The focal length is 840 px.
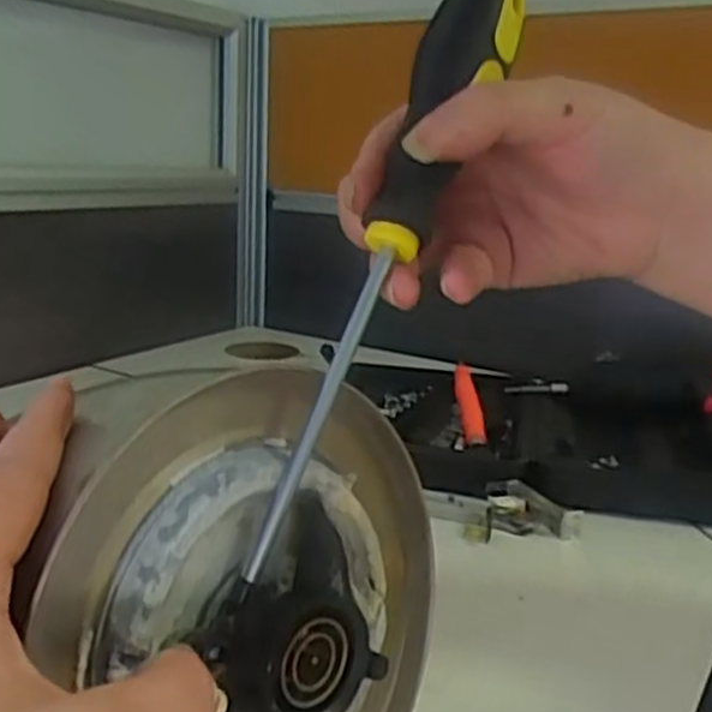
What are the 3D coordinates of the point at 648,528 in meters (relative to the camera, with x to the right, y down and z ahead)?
(0.180, 0.106, 0.525)

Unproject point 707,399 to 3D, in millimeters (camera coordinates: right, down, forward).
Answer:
(268, 33, 650)

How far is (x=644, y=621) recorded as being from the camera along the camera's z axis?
1.389 ft

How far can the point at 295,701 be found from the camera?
229 millimetres

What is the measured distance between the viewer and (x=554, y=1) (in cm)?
75.1

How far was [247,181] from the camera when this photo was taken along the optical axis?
0.982 m

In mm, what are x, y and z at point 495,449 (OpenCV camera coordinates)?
(98, 66, 597)

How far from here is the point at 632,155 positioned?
0.894ft

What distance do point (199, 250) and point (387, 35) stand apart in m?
0.306

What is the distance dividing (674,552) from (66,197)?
0.587 metres

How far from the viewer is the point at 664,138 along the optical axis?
0.281 meters

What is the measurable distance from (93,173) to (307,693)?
2.186 feet

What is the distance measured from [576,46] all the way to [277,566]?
2.306 ft

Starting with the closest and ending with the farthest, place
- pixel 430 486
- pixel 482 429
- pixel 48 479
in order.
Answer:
1. pixel 48 479
2. pixel 430 486
3. pixel 482 429

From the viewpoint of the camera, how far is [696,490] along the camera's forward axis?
1.751ft

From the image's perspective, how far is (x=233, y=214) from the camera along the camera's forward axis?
38.48 inches

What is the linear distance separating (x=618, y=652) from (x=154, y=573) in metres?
0.264

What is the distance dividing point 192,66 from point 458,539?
62.4 centimetres

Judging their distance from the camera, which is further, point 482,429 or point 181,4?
point 181,4

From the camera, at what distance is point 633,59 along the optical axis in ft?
2.596

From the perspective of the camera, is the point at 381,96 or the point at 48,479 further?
the point at 381,96

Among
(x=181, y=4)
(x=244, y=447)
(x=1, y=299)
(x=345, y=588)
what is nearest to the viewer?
(x=244, y=447)
